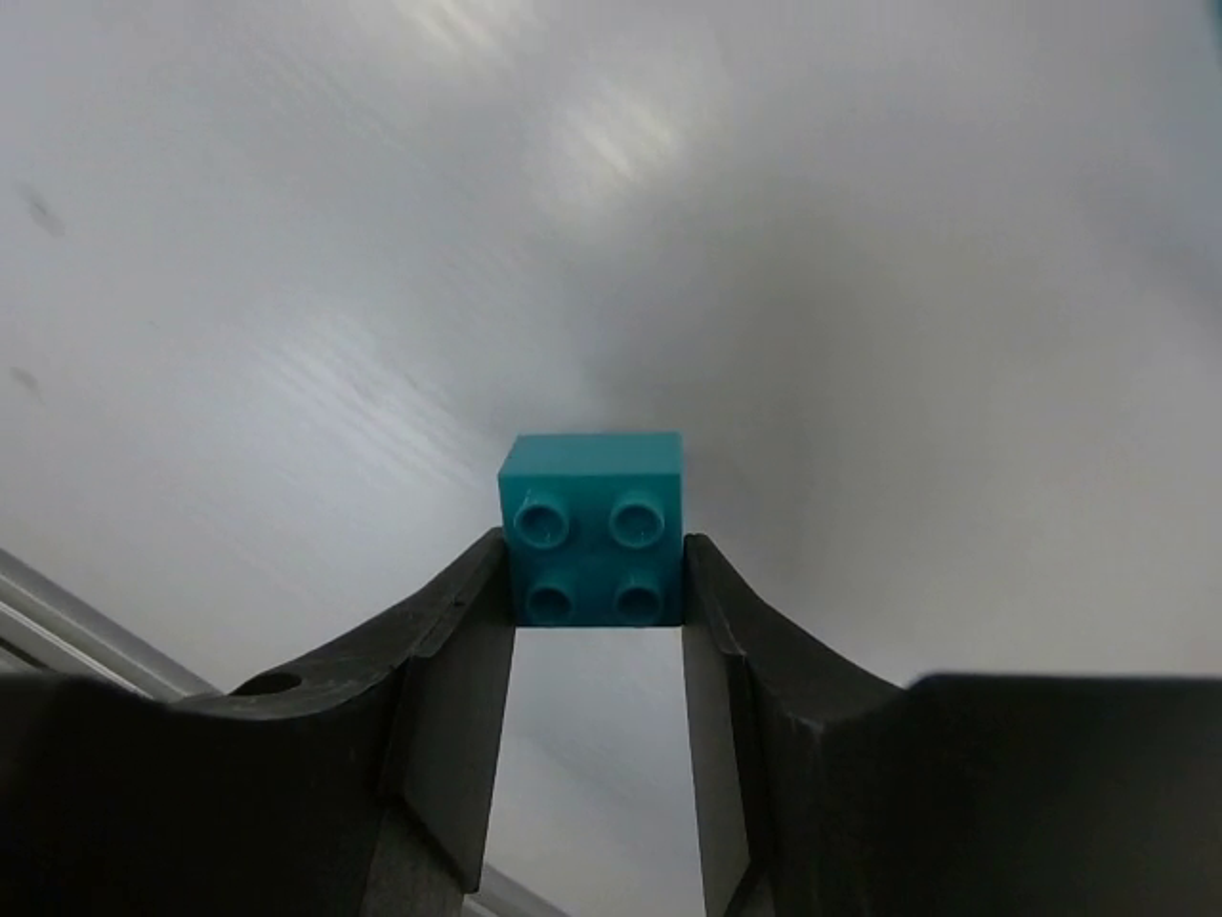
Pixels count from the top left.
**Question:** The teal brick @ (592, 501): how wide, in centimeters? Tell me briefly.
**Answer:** Looks like 3.0 centimetres.

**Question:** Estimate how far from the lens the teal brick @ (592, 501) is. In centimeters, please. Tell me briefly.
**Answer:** Around 12.8 centimetres.

